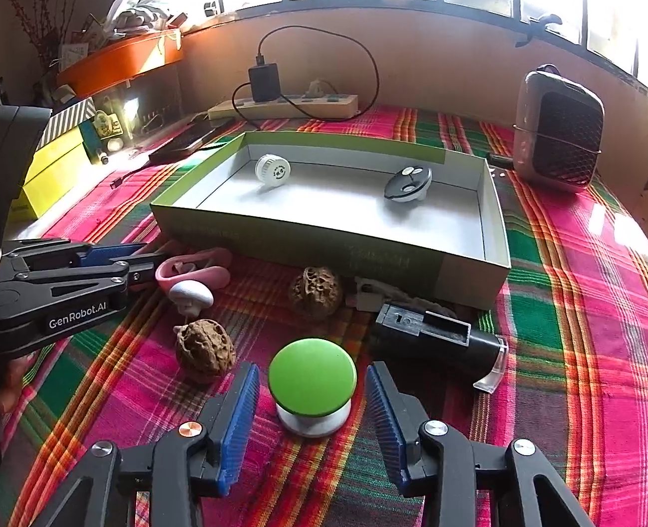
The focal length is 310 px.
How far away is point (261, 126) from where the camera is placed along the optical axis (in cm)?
43.3

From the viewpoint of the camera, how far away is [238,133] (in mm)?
414

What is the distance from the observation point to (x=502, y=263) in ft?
0.491

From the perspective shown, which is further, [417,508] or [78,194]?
[78,194]

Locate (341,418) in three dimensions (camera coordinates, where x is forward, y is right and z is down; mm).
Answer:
(114, 8, 63)

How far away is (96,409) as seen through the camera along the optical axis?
0.120 meters

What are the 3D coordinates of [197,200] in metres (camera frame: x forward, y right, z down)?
(0.251, -0.110, -0.057)

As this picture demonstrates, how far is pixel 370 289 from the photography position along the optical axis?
16.4 centimetres

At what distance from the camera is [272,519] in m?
0.089

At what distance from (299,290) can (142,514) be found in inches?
5.36

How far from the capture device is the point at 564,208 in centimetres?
25.1

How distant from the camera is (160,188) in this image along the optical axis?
302mm

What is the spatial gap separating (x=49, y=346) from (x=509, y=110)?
688mm

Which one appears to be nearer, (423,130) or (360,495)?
(360,495)

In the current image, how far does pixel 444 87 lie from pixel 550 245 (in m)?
0.385

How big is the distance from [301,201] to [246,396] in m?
0.183

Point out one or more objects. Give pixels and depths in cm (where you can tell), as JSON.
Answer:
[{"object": "black cylinder", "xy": [436, 334], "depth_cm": 12.8}, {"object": "small heater", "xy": [558, 140]}, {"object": "green-capped white knob", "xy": [312, 377], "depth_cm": 10.7}]

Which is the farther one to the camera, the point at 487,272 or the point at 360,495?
the point at 487,272
